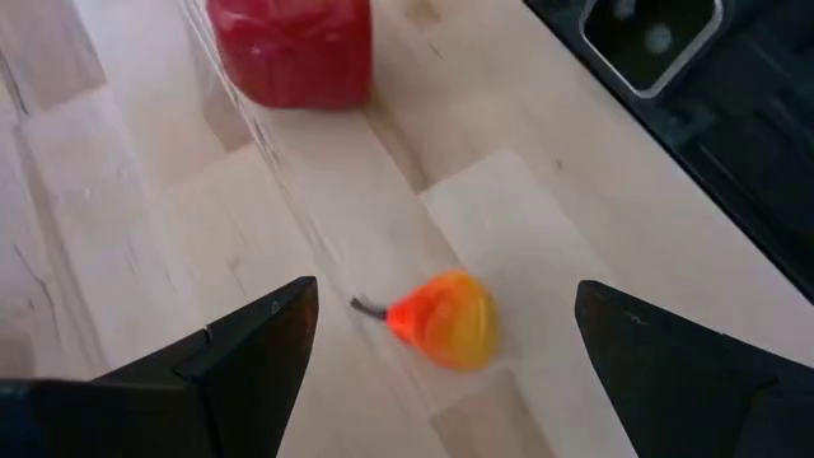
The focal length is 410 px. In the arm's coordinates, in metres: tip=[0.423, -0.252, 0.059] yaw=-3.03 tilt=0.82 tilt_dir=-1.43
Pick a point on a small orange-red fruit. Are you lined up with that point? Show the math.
Small orange-red fruit: at (438, 317)
Where the gripper would land, going straight down: (446, 317)
Offset right in the picture ≈ -0.002 m
Offset up in the picture ≈ 0.000 m
Picture right, in the arm's axes = (cos(yaw), sin(yaw)) = (cos(-3.03), sin(-3.03)) = (-0.994, -0.111)
Picture up, in the arm's axes = (-sin(yaw), cos(yaw)) = (0.111, -0.994)
Move = offset right · picture right + offset up · picture up = -0.002 · (-0.994, -0.111) + 0.000 · (0.111, -0.994) = (0.002, 0.000) m
New position = tip + move = (0.423, -0.252) + (0.002, 0.000) = (0.425, -0.252) m
Distance to move = √(0.002² + 0.000²) = 0.002 m
Lined up (within 0.02 m)? 0.002 < 0.02, so yes
